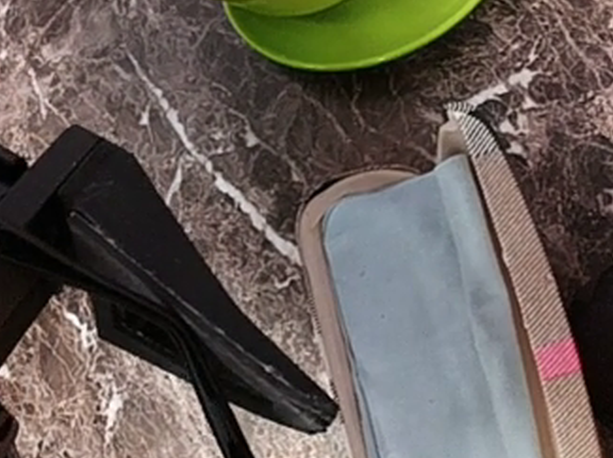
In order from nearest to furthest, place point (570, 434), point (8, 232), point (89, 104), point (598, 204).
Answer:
point (8, 232) → point (570, 434) → point (598, 204) → point (89, 104)

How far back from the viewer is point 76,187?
0.431ft

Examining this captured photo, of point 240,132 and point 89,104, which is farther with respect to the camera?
point 89,104

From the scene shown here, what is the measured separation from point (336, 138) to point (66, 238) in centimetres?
16.6

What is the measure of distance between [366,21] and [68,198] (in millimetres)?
187

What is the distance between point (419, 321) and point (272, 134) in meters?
0.12

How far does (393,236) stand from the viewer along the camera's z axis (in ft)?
0.81

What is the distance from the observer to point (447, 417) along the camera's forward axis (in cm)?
22.6

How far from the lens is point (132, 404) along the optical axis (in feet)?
1.00

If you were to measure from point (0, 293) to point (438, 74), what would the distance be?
0.669 feet

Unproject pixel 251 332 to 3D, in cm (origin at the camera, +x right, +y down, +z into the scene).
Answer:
(-1.2, 2.2, 13.8)

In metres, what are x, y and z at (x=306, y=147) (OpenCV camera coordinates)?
(0.000, -0.036, 0.290)

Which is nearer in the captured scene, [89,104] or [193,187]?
[193,187]

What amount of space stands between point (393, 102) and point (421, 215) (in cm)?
6.0

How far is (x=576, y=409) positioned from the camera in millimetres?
158

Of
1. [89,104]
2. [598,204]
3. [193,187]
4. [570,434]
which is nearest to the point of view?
[570,434]

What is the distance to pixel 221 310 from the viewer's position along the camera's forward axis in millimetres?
137

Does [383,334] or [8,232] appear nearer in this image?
[8,232]

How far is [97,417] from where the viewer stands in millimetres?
314

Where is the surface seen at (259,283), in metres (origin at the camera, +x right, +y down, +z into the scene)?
(-0.021, 0.024, 0.287)

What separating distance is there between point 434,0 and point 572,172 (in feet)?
0.31

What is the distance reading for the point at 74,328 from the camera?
33.1 cm

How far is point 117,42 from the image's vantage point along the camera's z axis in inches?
14.24
